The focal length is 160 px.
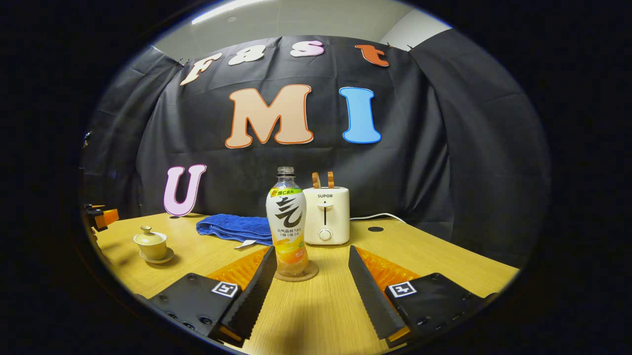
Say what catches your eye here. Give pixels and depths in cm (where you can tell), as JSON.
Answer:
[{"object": "folded blue towel", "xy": [232, 229], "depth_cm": 41.5}, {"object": "white toaster", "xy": [325, 215], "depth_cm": 38.4}, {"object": "round coaster", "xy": [309, 274], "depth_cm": 23.8}, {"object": "water bottle", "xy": [287, 222]}, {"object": "tabletop", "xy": [316, 315]}, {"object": "lidded teacup", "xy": [151, 242]}]

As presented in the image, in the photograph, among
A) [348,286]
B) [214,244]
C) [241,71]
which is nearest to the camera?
[348,286]

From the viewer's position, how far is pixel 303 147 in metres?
0.594

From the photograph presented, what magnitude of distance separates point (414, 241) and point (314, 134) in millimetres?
543

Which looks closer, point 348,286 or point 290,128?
point 348,286

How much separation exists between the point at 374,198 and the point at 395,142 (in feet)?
0.961

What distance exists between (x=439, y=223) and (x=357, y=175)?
526 millimetres

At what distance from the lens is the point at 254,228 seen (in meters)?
0.436

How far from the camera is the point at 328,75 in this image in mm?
570

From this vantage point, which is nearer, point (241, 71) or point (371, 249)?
point (371, 249)

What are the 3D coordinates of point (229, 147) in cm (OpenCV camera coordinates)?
(-35.2, -15.7, 56.2)

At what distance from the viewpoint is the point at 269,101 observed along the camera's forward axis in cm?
55.7

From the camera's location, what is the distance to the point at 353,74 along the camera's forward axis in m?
0.577

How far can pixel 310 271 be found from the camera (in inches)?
9.80

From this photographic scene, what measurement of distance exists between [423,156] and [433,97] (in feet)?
1.302

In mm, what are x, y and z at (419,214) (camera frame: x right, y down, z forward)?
(500, 184, 640)

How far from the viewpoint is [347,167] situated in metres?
0.619

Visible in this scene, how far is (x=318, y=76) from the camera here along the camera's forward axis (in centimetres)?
56.7
